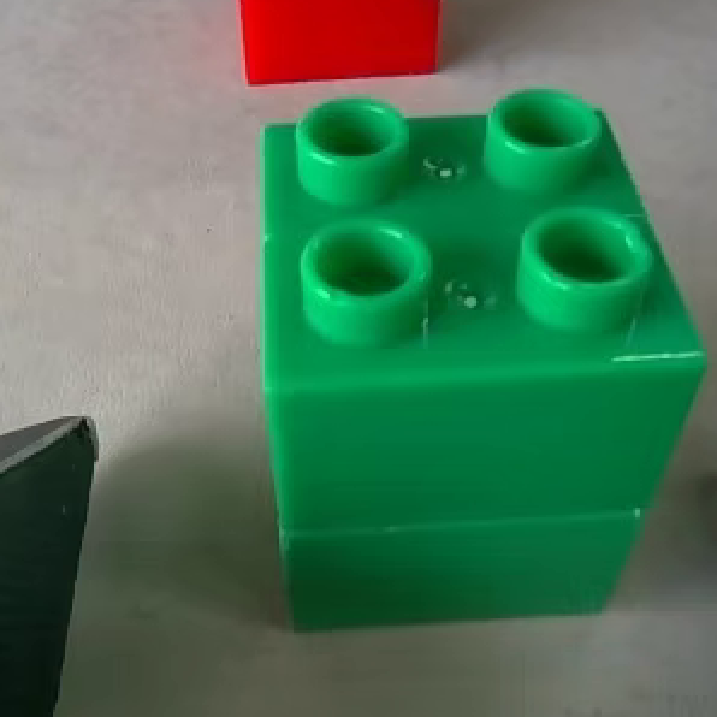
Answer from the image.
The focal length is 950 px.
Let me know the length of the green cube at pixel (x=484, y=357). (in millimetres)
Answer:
roughly 49 millimetres
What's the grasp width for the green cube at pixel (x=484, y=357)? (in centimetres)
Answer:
roughly 3.3 centimetres
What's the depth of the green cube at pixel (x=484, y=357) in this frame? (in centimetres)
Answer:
roughly 7.1 centimetres
